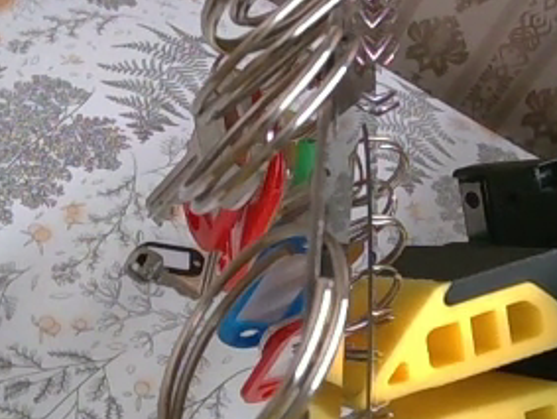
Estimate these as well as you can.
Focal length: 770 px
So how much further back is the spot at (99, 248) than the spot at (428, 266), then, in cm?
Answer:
29.1 cm
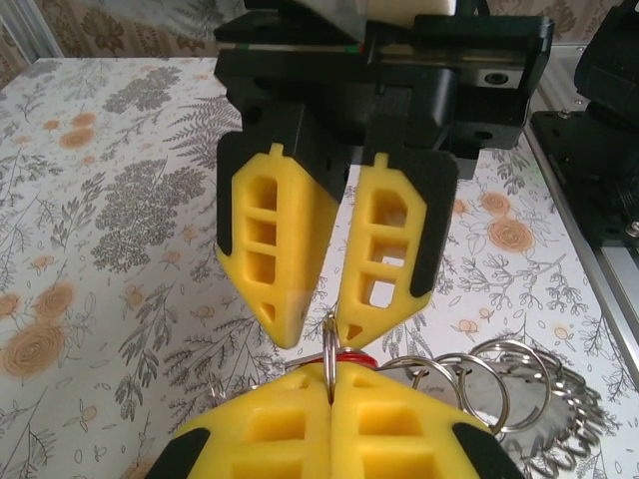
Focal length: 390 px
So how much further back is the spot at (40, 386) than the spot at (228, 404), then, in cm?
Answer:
20.0 cm
